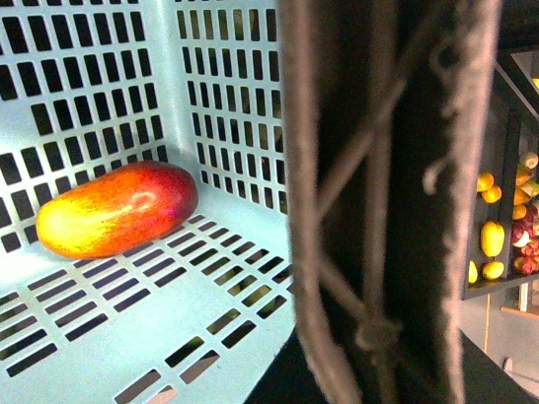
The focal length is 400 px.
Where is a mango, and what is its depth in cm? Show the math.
Position in the image: (116, 210)
Edge pixels: (102, 177), (132, 248)
Apparent span = sqrt((132 - 102)^2 + (248 - 177)^2) = 77 px
Real span ≈ 5.6 cm
Depth = focal length * real span / apparent span = 400 * 5.6 / 77 = 29.1 cm
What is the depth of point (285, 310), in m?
0.250
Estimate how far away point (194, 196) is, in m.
0.323
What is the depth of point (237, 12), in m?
0.263
